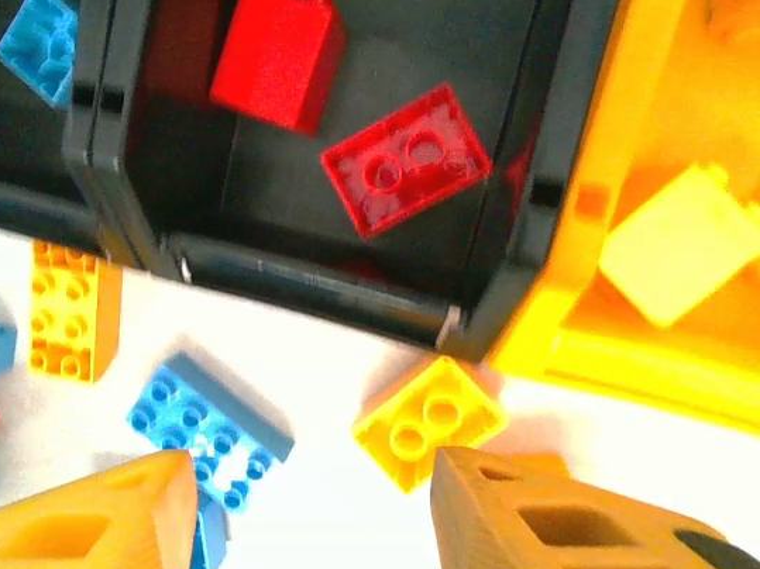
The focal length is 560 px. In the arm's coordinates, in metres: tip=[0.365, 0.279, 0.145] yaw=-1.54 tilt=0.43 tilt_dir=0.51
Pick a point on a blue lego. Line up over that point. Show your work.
Blue lego: pixel (38, 42)
Spot straight below the gripper: (377, 333)
Gap right in the picture ≈ -0.131 m
Gap up in the picture ≈ 0.118 m
Picture right, in the arm's axes = (cos(yaw), sin(yaw)) = (cos(-1.54), sin(-1.54)) = (0.031, -1.000)
Picture up, in the arm's axes = (-sin(yaw), cos(yaw)) = (1.000, 0.031)
Move = gap right × picture right + gap up × picture up = -0.131 × (0.031, -1.000) + 0.118 × (1.000, 0.031) = (0.114, 0.135) m
Goal = tip + move = (0.365, 0.279) + (0.114, 0.135) = (0.479, 0.414) m
Distance to move = √(0.114² + 0.135²) = 0.177 m
Already lined up (within 0.02 m)? 0.177 ≥ 0.02, so no
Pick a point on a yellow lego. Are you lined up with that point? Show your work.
Yellow lego: pixel (429, 421)
Spot straight below the gripper: (377, 333)
Gap right in the picture ≈ 0.020 m
Gap up in the picture ≈ -0.028 m
Picture right, in the arm's axes = (cos(yaw), sin(yaw)) = (cos(-1.54), sin(-1.54)) = (0.031, -1.000)
Picture up, in the arm's axes = (-sin(yaw), cos(yaw)) = (1.000, 0.031)
Move = gap right × picture right + gap up × picture up = 0.020 × (0.031, -1.000) + (-0.028) × (1.000, 0.031) = (-0.027, -0.021) m
Goal = tip + move = (0.365, 0.279) + (-0.027, -0.021) = (0.338, 0.258) m
Distance to move = √((-0.027)² + (-0.021)²) = 0.034 m
Lined up (within 0.02 m)? 0.034 ≥ 0.02, so no
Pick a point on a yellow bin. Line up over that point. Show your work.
Yellow bin: pixel (647, 100)
Spot straight below the gripper: (377, 333)
Gap right in the picture ≈ 0.066 m
Gap up in the picture ≈ 0.069 m
Picture right, in the arm's axes = (cos(yaw), sin(yaw)) = (cos(-1.54), sin(-1.54)) = (0.031, -1.000)
Picture up, in the arm's axes = (-sin(yaw), cos(yaw)) = (1.000, 0.031)
Move = gap right × picture right + gap up × picture up = 0.066 × (0.031, -1.000) + 0.069 × (1.000, 0.031) = (0.071, -0.064) m
Goal = tip + move = (0.365, 0.279) + (0.071, -0.064) = (0.436, 0.215) m
Distance to move = √(0.071² + (-0.064)²) = 0.096 m
Already lined up (within 0.02 m)? 0.096 ≥ 0.02, so no
